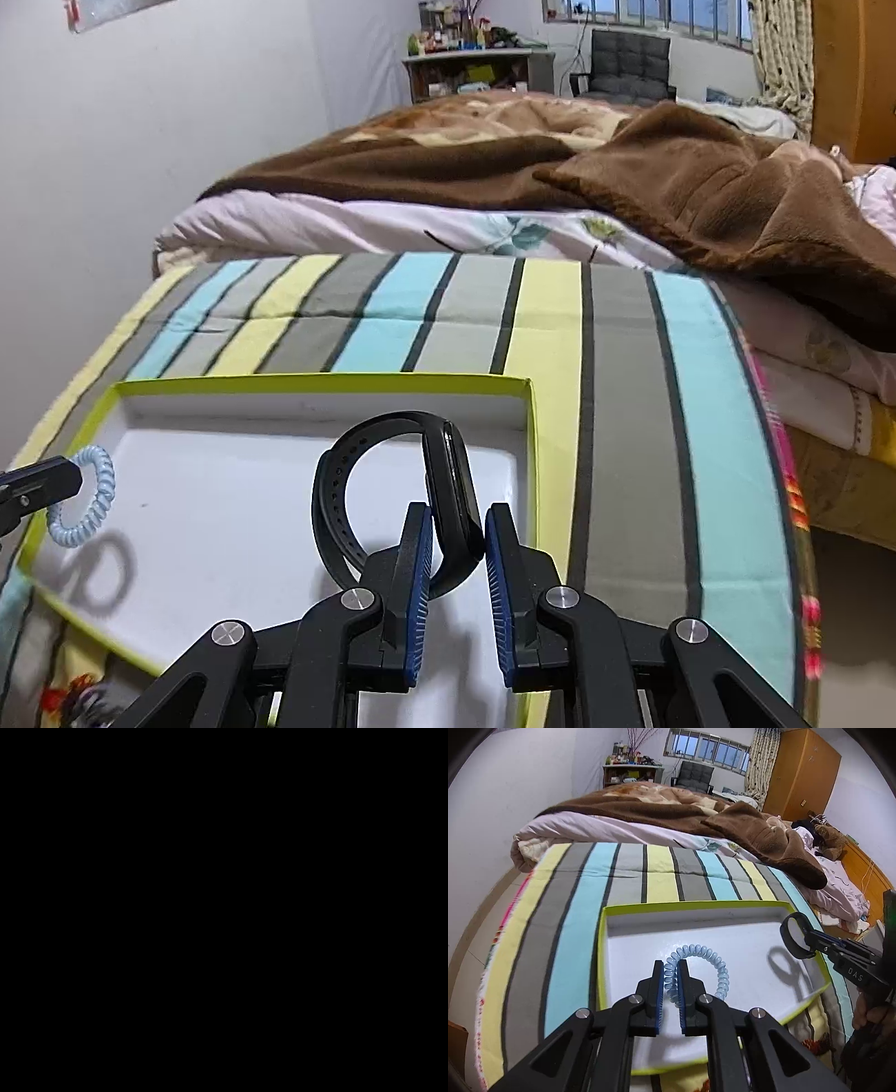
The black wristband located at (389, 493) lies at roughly 18.6 cm from the camera.
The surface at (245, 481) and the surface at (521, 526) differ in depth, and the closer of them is the surface at (521, 526).
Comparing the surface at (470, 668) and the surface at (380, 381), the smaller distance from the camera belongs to the surface at (470, 668).
